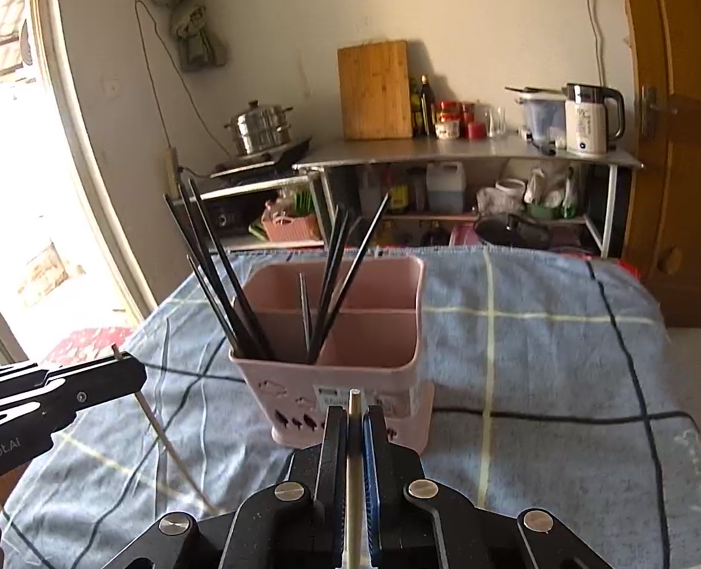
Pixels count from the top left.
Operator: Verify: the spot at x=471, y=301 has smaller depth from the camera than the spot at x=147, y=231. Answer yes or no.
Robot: yes
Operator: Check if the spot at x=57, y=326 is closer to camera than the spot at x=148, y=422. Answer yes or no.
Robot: no
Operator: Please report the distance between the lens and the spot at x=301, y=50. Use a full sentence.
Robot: The spot at x=301, y=50 lies at roughly 145.2 cm from the camera.
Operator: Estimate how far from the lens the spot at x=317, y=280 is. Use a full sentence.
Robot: The distance between the camera and the spot at x=317, y=280 comes out to 32.2 cm.
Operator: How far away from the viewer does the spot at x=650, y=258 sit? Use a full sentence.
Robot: From the lens, the spot at x=650, y=258 is about 109.6 cm away.
